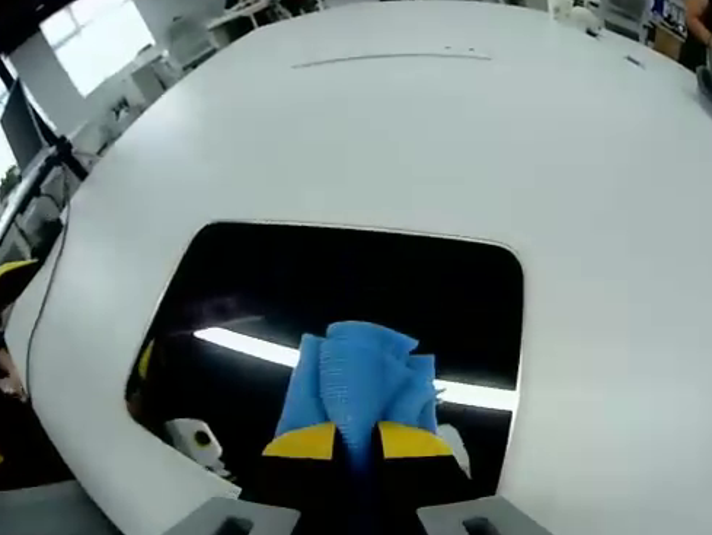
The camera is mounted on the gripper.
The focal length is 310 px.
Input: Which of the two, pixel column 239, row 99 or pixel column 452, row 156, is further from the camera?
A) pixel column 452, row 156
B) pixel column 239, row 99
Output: B) pixel column 239, row 99
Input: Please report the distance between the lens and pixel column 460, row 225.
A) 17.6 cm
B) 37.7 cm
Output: A) 17.6 cm
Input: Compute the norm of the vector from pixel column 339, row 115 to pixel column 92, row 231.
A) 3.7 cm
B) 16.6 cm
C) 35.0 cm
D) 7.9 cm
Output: C) 35.0 cm
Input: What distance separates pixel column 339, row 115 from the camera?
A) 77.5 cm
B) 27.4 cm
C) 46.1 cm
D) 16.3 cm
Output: B) 27.4 cm
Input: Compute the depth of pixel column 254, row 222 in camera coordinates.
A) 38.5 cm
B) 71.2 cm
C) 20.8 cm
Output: C) 20.8 cm
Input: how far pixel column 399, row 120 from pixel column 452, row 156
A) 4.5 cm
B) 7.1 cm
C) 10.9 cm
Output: B) 7.1 cm
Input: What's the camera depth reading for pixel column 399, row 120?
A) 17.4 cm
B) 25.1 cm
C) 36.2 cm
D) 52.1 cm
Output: B) 25.1 cm
